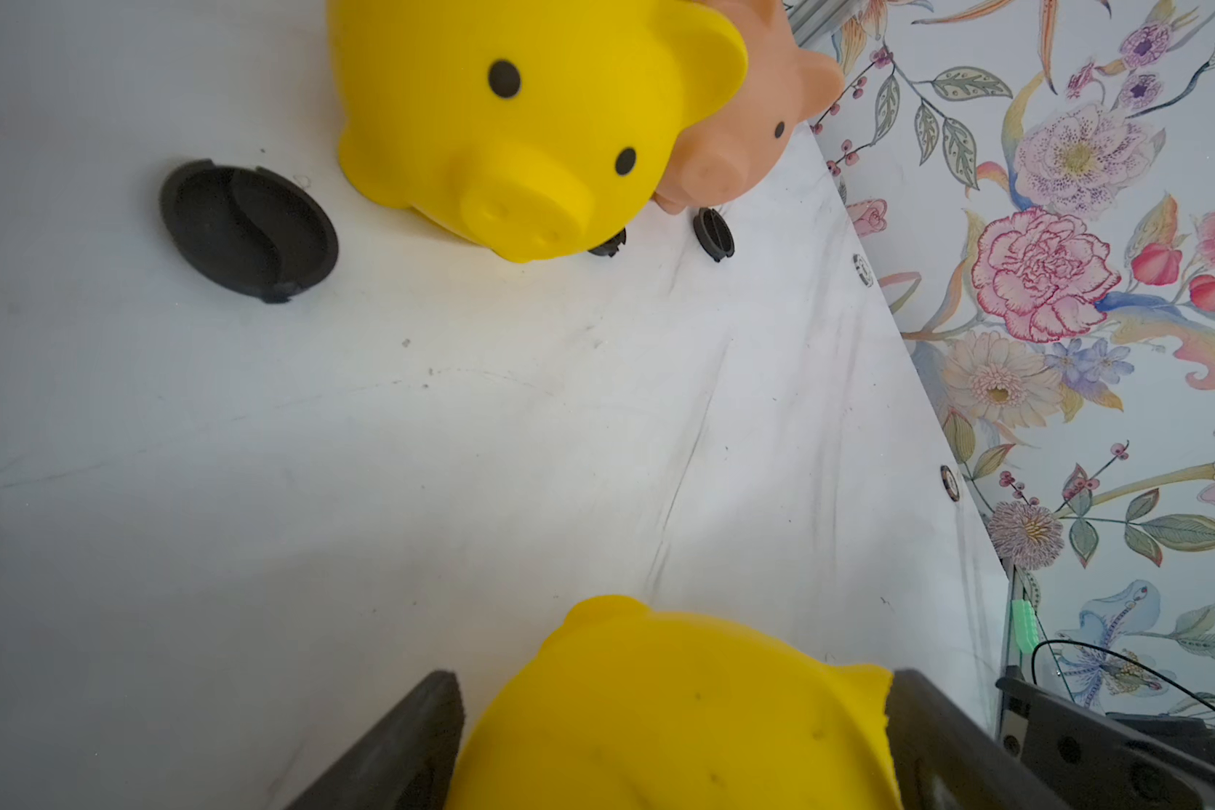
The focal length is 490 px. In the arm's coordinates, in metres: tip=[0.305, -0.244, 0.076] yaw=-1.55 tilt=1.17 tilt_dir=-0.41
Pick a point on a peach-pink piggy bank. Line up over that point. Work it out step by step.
Peach-pink piggy bank: at (728, 150)
Spot straight below the gripper: (676, 702)
Gap right in the image ≈ 0.037 m
Gap up in the image ≈ 0.213 m
Image right, in the arm's axes = (cos(yaw), sin(yaw)) = (cos(-1.55), sin(-1.55)) = (0.021, -1.000)
Image up, in the arm's axes = (-sin(yaw), cos(yaw)) = (1.000, 0.021)
Move = gap right × image right + gap up × image up = 0.037 × (0.021, -1.000) + 0.213 × (1.000, 0.021) = (0.214, -0.033) m
Target = tip + move = (0.305, -0.244) + (0.214, -0.033) = (0.519, -0.277) m
Length of the move = √(0.214² + (-0.033)²) = 0.217 m
Lined up already (within 0.02 m)? 0.217 ≥ 0.02, so no
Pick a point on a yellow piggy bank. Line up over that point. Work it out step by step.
Yellow piggy bank: at (519, 110)
Spot straight below the gripper: (676, 702)
Gap right in the image ≈ -0.056 m
Gap up in the image ≈ 0.117 m
Image right, in the arm's axes = (cos(yaw), sin(yaw)) = (cos(-1.55), sin(-1.55)) = (0.021, -1.000)
Image up, in the arm's axes = (-sin(yaw), cos(yaw)) = (1.000, 0.021)
Move = gap right × image right + gap up × image up = -0.056 × (0.021, -1.000) + 0.117 × (1.000, 0.021) = (0.116, 0.058) m
Target = tip + move = (0.305, -0.244) + (0.116, 0.058) = (0.421, -0.186) m
Length of the move = √(0.116² + 0.058²) = 0.130 m
Lined up already (within 0.02 m)? 0.130 ≥ 0.02, so no
